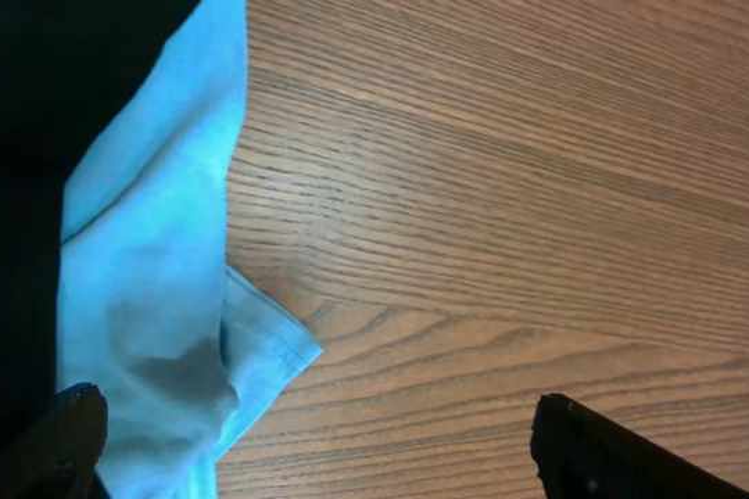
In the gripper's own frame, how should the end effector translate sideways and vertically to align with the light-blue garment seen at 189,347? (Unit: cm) left: 5 centimetres; down: 4 centimetres
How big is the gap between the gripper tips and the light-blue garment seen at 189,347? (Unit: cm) ~9 centimetres
